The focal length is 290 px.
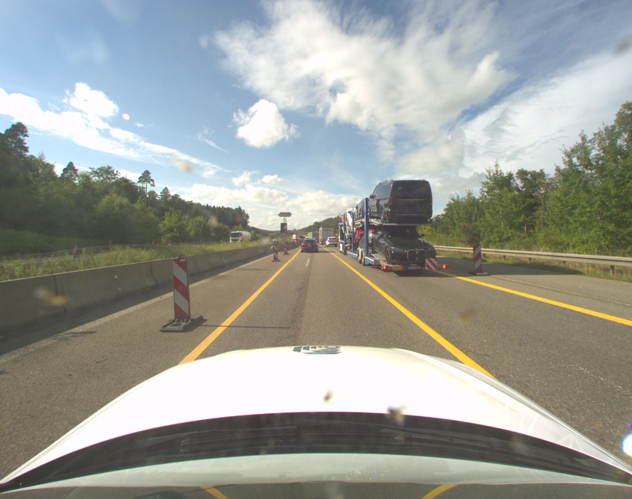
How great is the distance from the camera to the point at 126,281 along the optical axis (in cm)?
831

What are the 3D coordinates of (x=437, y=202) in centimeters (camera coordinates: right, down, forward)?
(469, -182, 1119)

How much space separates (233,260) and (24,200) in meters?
40.8

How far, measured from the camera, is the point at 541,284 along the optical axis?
29.6ft

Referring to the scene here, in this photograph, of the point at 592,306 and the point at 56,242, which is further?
the point at 56,242

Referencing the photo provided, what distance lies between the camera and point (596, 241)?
2160 centimetres

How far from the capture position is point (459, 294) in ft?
24.9

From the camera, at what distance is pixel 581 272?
37.2ft

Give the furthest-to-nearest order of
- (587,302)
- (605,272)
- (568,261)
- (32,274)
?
(568,261), (605,272), (587,302), (32,274)

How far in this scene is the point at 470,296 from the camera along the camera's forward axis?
7.41m

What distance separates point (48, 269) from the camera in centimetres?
647

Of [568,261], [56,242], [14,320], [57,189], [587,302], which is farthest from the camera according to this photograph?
[57,189]

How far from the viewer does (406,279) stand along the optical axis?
10337 mm

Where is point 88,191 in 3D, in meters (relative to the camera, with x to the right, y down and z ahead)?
(-48.10, -12.07, 60.23)

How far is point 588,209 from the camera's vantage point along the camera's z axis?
21.7 m

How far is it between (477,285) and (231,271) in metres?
10.2

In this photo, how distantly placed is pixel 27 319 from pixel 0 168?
2145 inches

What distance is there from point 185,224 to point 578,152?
60.5 metres

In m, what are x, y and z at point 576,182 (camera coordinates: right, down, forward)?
(21.08, -5.39, 23.53)

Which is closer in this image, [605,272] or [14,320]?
[14,320]

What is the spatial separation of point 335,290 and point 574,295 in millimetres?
6017

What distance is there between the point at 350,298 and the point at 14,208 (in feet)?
170
